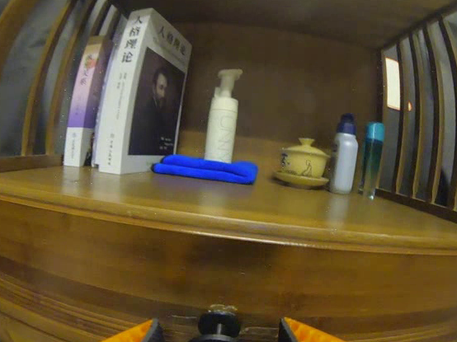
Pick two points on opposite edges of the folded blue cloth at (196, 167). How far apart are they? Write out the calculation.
Actual size ≈ 13.7 cm
Edges: (156, 163), (256, 174)
Size in pixels = sqrt((256 - 156)^2 + (174 - 163)^2) = 101 px
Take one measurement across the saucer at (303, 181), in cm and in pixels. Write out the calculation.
Actual size ≈ 7.6 cm
Edges: (275, 176), (325, 184)
Size in pixels = sqrt((325 - 275)^2 + (184 - 176)^2) = 51 px
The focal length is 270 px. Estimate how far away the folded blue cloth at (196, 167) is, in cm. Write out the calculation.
Distance = focal length * actual size / size in pixels = 270 * 13.7 / 101 = 36.6 cm
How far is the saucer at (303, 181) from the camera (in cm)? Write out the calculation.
Distance = focal length * actual size / size in pixels = 270 * 7.6 / 51 = 40.2 cm
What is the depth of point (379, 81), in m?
0.428
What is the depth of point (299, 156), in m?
0.371
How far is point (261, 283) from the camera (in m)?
0.158
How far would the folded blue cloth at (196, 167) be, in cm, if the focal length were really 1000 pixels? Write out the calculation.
Distance = focal length * actual size / size in pixels = 1000 * 13.7 / 101 = 135.6 cm
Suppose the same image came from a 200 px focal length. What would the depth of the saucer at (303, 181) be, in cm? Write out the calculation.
Distance = focal length * actual size / size in pixels = 200 * 7.6 / 51 = 29.8 cm
